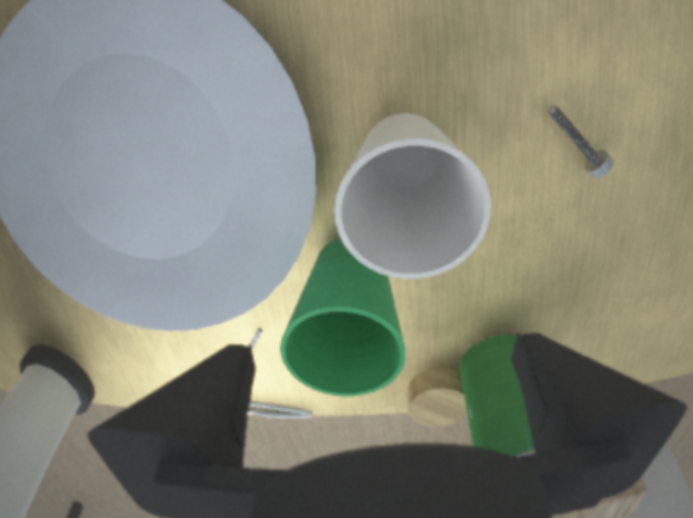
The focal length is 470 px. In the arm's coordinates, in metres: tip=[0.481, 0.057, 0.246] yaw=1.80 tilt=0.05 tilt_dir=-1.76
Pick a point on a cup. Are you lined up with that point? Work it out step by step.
Cup: pixel (412, 200)
Where the gripper would land: (382, 144)
Offset right in the image ≈ 0.018 m
Offset up in the image ≈ -0.031 m
Image right, in the arm's axes = (cos(yaw), sin(yaw)) = (cos(1.80), sin(1.80)) = (-0.227, 0.974)
Image up, in the arm's axes = (-sin(yaw), cos(yaw)) = (-0.974, -0.227)
Move = offset right × image right + offset up × image up = 0.018 × (-0.227, 0.974) + (-0.031) × (-0.974, -0.227) = (0.026, 0.025) m
Target = tip + move = (0.481, 0.057) + (0.026, 0.025) = (0.507, 0.082) m
Length of the move = √(0.026² + 0.025²) = 0.036 m
Lined up (within 0.02 m)? 0.036 ≥ 0.02, so no
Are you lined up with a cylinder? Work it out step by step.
Cylinder: pixel (436, 398)
Where the gripper would land: (382, 144)
Offset right in the image ≈ 0.045 m
Offset up in the image ≈ -0.209 m
Image right, in the arm's axes = (cos(yaw), sin(yaw)) = (cos(1.80), sin(1.80)) = (-0.227, 0.974)
Image up, in the arm's axes = (-sin(yaw), cos(yaw)) = (-0.974, -0.227)
Move = offset right × image right + offset up × image up = 0.045 × (-0.227, 0.974) + (-0.209) × (-0.974, -0.227) = (0.193, 0.091) m
Target = tip + move = (0.481, 0.057) + (0.193, 0.091) = (0.674, 0.148) m
Length of the move = √(0.193² + 0.091²) = 0.213 m
Lined up (within 0.02 m)? 0.213 ≥ 0.02, so no
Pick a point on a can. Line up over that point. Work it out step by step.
Can: pixel (495, 396)
Where the gripper would land: (382, 144)
Offset right in the image ≈ 0.080 m
Offset up in the image ≈ -0.160 m
Image right, in the arm's axes = (cos(yaw), sin(yaw)) = (cos(1.80), sin(1.80)) = (-0.227, 0.974)
Image up, in the arm's axes = (-sin(yaw), cos(yaw)) = (-0.974, -0.227)
Move = offset right × image right + offset up × image up = 0.080 × (-0.227, 0.974) + (-0.160) × (-0.974, -0.227) = (0.138, 0.114) m
Target = tip + move = (0.481, 0.057) + (0.138, 0.114) = (0.619, 0.171) m
Length of the move = √(0.138² + 0.114²) = 0.179 m
Lined up to begin with (within 0.02 m)? 0.179 ≥ 0.02, so no
